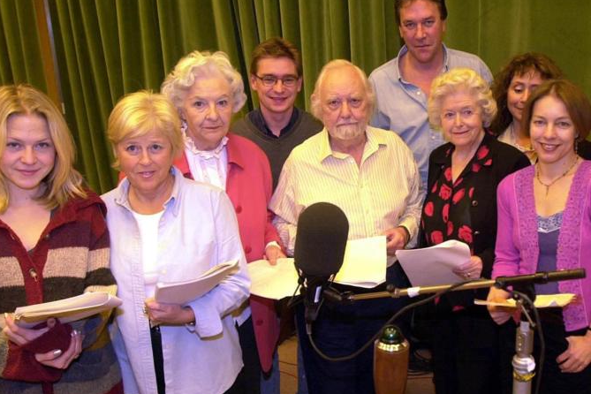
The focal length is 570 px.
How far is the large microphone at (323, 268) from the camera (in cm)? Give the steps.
Opposite edges: (324, 202), (309, 322)
Real size parallel to the image plane ≈ 24.9 cm
Size in pixels = √((324 - 309)² + (322 - 202)²) = 121 px
Depth = focal length · real size / size in pixels = 570 · 24.9 / 121 = 117.3 cm
